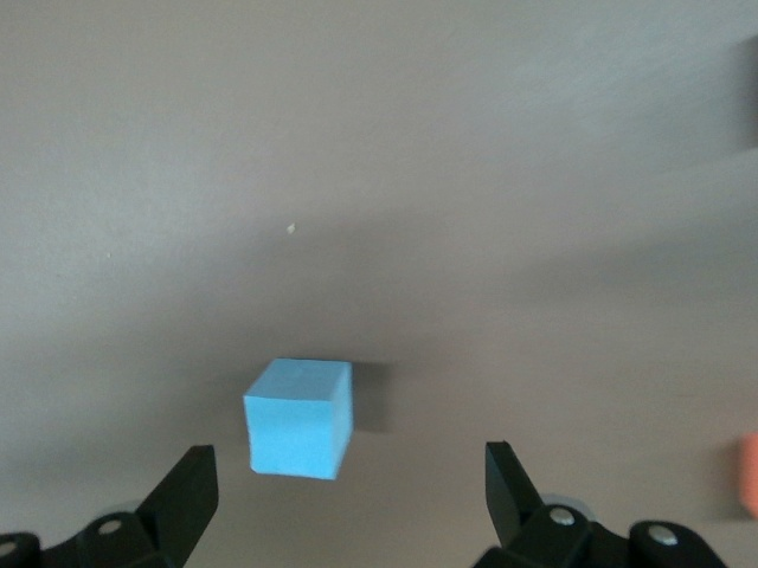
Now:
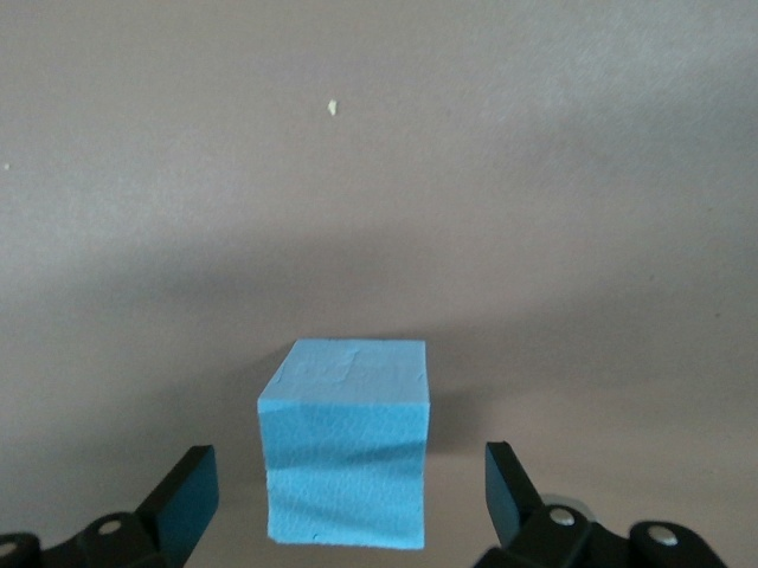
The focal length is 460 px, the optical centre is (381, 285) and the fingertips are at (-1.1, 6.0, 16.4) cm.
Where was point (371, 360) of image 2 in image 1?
[312, 374]
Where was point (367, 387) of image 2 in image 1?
[306, 390]
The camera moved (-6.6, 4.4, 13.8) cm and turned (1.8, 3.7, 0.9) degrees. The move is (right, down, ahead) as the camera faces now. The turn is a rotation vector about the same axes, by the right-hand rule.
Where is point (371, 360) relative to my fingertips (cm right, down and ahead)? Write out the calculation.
Same point in image 1: (312, 374)
Lens distortion: small
With the camera's turn undone = (312, 374) rotated by (-1.8, -3.7, -0.9) degrees = (282, 392)
Parallax in x = 282 - 371 = -89 px
Pixels from centre = 282 - 381 = -99 px
Depth = (focal length × move right - pixels from centre × move ahead) / parallax = (460 × (-6.6) - (-99) × 13.8) / (-89) = (-3036 - (-1366.2)) / (-89) = -1669.8 / (-89) = 18.8 cm
Right of the camera = (x - centre x) × depth / focal length = (371 - 381) × 18.8 / 460 = -0.4 cm
Down from the camera = (y - centre y) × depth / focal length = (360 - 285) × 18.8 / 460 = 3.1 cm
From the fingertips = (right, down, depth) - fingertips = (-0.4, 3.1, 18.8) - (-1.1, 6.0, 16.4) = (0.7, -2.9, 2.4) cm
Between the fingers? no
